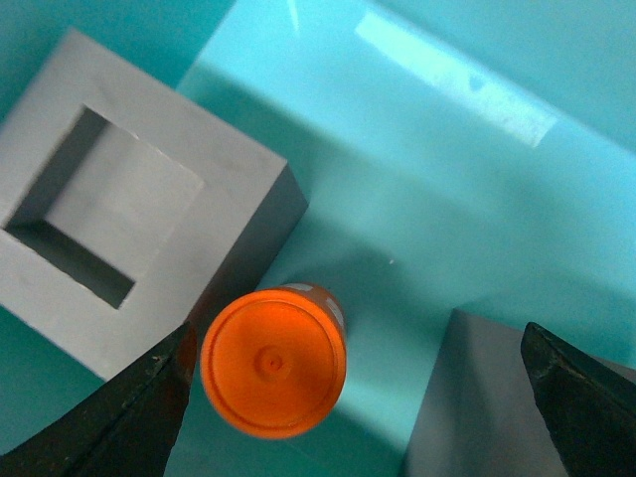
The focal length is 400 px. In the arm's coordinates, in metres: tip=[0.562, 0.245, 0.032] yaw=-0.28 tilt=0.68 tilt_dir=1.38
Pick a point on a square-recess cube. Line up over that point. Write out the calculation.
Square-recess cube: at (146, 214)
Spot straight below the gripper: (349, 327)
Offset right in the image: about -0.069 m
Offset up in the image: about 0.037 m
Image right, in the arm's axes = (cos(yaw), sin(yaw)) = (cos(-0.28), sin(-0.28)) = (0.961, -0.276)
Image up, in the arm's axes = (-sin(yaw), cos(yaw)) = (0.276, 0.961)
Move = offset right * image right + offset up * image up = -0.069 * (0.961, -0.276) + 0.037 * (0.276, 0.961) = (-0.056, 0.055) m
New position = tip + move = (0.562, 0.245) + (-0.056, 0.055) = (0.506, 0.300) m
Distance to move = sqrt((-0.056)^2 + 0.055^2) = 0.078 m
Lined up before moving (within 0.02 m)? 0.078 >= 0.02, so no
